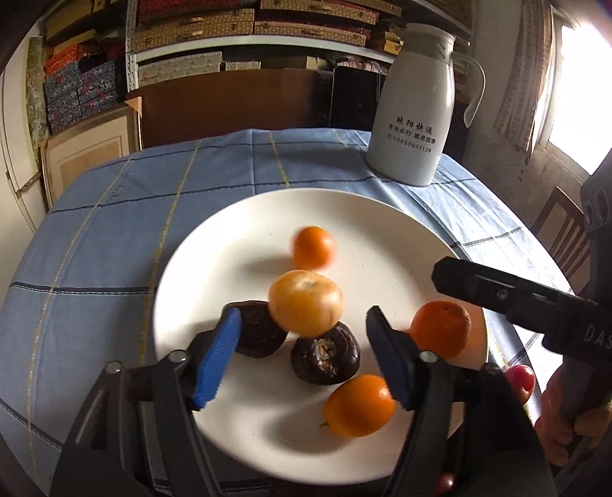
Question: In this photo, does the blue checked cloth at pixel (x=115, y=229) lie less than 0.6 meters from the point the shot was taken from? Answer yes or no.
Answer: yes

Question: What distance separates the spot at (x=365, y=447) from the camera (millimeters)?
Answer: around 97 millimeters

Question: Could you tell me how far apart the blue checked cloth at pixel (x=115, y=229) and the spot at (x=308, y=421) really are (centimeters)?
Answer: around 29.7 centimeters

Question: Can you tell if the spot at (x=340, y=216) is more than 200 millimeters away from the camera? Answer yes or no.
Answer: yes

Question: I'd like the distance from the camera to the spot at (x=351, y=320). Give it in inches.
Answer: around 7.0 inches

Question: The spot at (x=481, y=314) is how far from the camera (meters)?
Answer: around 0.148 meters

